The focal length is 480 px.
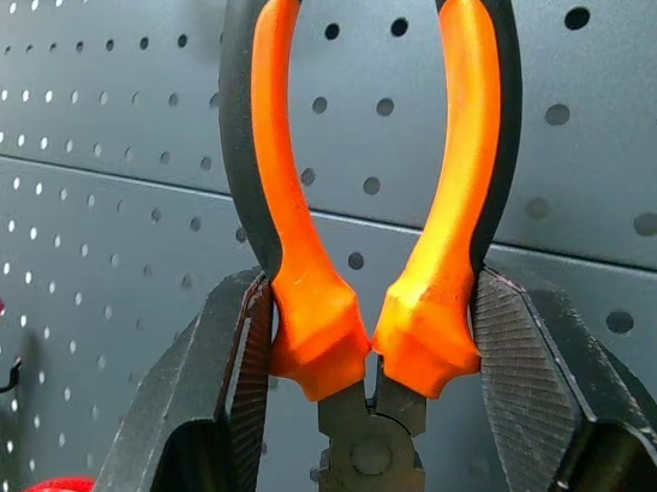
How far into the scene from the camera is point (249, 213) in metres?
0.082

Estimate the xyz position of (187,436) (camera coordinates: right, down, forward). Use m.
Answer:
(-0.018, 0.024, 0.060)

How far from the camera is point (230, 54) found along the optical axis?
77mm

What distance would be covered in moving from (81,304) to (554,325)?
9.20 inches

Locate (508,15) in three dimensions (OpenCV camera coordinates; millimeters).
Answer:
(30, -38, 79)

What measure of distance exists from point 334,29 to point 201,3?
7.0 cm

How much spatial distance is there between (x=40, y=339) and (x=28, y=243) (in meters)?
0.054

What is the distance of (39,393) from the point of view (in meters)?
0.254

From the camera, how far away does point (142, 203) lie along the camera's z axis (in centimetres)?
22.1

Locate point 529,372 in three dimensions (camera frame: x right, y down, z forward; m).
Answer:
(0.030, 0.019, 0.071)

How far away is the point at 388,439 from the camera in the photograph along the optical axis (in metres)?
0.090

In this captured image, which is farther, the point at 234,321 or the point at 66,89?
the point at 66,89

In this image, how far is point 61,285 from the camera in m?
0.249

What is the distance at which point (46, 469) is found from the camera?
0.248 metres

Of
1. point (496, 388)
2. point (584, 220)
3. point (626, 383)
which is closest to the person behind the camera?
point (626, 383)

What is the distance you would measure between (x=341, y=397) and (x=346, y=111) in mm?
109

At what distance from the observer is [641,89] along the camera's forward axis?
126mm

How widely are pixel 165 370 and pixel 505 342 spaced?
5.4 centimetres

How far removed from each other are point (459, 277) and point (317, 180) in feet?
0.317

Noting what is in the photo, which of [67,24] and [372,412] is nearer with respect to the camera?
[372,412]

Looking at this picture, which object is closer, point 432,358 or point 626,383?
point 626,383

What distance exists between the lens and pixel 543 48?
13.7 cm

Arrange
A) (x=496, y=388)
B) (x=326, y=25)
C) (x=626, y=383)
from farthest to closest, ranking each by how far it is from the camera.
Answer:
1. (x=326, y=25)
2. (x=496, y=388)
3. (x=626, y=383)
